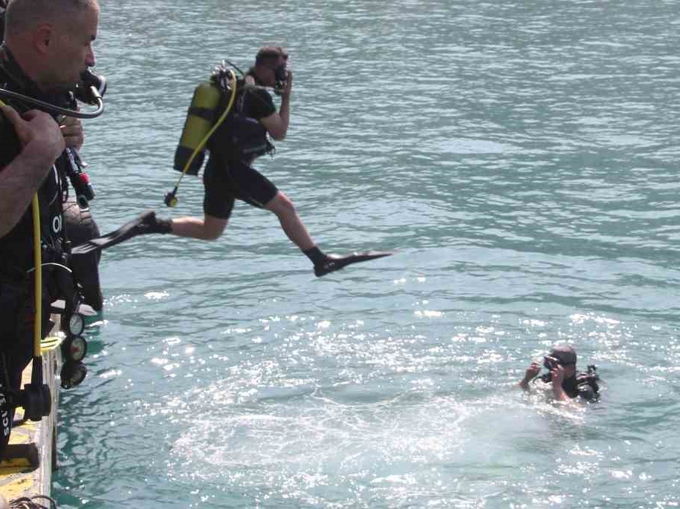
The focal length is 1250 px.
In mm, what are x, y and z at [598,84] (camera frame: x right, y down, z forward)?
(5280, -3467, 25388)

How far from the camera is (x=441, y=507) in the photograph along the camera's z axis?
8112 mm

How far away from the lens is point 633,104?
75.9 feet

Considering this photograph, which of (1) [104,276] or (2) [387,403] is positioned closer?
(2) [387,403]

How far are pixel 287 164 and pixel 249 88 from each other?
988 cm

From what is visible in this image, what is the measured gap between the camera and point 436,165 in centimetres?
1826

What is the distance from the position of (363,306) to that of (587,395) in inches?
125

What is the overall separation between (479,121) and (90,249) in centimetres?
1478

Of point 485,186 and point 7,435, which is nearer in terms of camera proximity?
point 7,435

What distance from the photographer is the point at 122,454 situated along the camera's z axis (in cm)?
886

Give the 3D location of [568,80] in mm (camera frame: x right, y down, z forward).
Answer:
(4764, -3639, 25972)

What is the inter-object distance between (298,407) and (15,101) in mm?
6333

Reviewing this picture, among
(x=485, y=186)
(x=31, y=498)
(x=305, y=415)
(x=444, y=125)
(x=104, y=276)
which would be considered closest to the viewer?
(x=31, y=498)

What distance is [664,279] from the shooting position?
12901 mm

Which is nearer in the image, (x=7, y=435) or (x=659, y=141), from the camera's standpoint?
(x=7, y=435)

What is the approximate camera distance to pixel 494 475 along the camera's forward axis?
8581 mm

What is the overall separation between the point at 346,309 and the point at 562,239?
139 inches

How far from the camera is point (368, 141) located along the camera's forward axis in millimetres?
20054

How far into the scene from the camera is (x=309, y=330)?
11.5 m

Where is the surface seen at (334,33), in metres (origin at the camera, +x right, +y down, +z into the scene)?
(-0.14, -6.13, 34.47)

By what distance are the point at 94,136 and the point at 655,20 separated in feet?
71.7

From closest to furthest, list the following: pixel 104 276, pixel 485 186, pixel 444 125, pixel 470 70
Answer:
1. pixel 104 276
2. pixel 485 186
3. pixel 444 125
4. pixel 470 70

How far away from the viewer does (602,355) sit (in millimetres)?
10799
